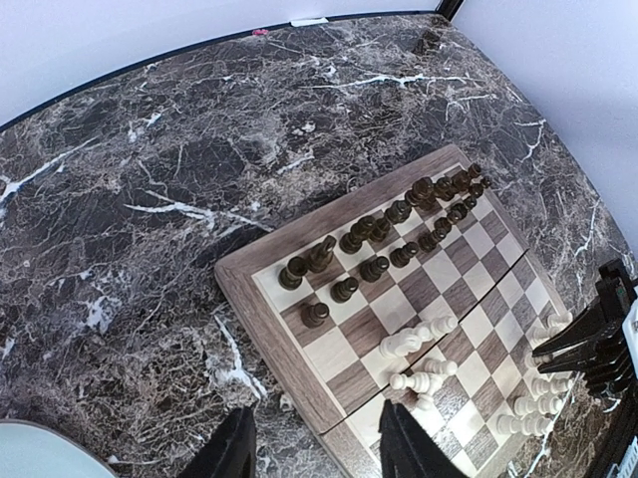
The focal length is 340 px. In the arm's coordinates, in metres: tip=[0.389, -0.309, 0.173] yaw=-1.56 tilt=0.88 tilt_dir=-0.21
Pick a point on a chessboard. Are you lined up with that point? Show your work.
Chessboard: at (481, 278)
Spot straight below the gripper: (262, 401)
Offset right in the picture ~ 0.193 m
Offset up in the picture ~ 0.098 m
Picture right, in the arm's axes = (cos(yaw), sin(yaw)) = (cos(-1.56), sin(-1.56)) = (0.011, -1.000)
Picture up, in the arm's axes = (-sin(yaw), cos(yaw)) = (1.000, 0.011)
Move = offset right * picture right + offset up * picture up = 0.193 * (0.011, -1.000) + 0.098 * (1.000, 0.011) = (0.100, -0.192) m
New position = tip + move = (0.389, -0.309) + (0.100, -0.192) = (0.489, -0.501) m
Distance to move = sqrt(0.100**2 + (-0.192)**2) = 0.216 m
Lined up (within 0.02 m)? 0.216 >= 0.02, so no
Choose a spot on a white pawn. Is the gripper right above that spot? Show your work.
White pawn: at (559, 385)
Spot straight below the gripper: (262, 401)
Offset right in the picture ~ 0.250 m
Offset up in the picture ~ -0.014 m (measured parallel to the ground, though from here the point appears above the landing spot)
Picture right, in the arm's axes = (cos(yaw), sin(yaw)) = (cos(-1.56), sin(-1.56)) = (0.011, -1.000)
Picture up, in the arm's axes = (-sin(yaw), cos(yaw)) = (1.000, 0.011)
Move = offset right * picture right + offset up * picture up = 0.250 * (0.011, -1.000) + (-0.014) * (1.000, 0.011) = (-0.011, -0.250) m
New position = tip + move = (0.389, -0.309) + (-0.011, -0.250) = (0.378, -0.559) m
Distance to move = sqrt((-0.011)**2 + (-0.250)**2) = 0.250 m
Lined up (within 0.02 m)? 0.250 >= 0.02, so no
